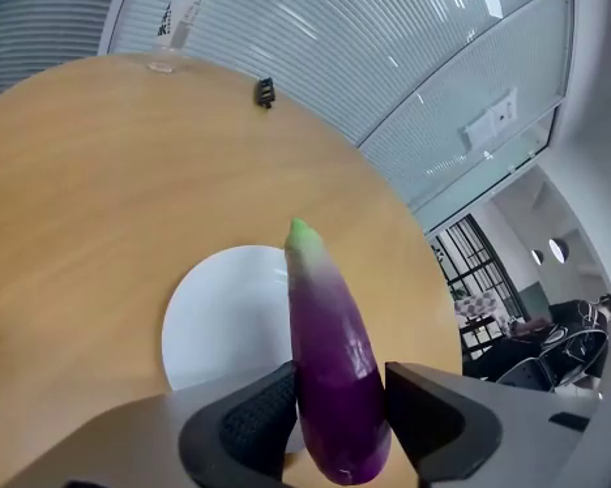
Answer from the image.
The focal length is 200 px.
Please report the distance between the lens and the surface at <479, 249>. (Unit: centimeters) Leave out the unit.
199.9
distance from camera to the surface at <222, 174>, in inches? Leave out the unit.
8.7
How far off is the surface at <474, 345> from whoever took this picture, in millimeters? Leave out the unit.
1720
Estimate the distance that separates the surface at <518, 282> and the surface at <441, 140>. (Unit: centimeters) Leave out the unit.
431.0
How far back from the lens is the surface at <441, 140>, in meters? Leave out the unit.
1.019
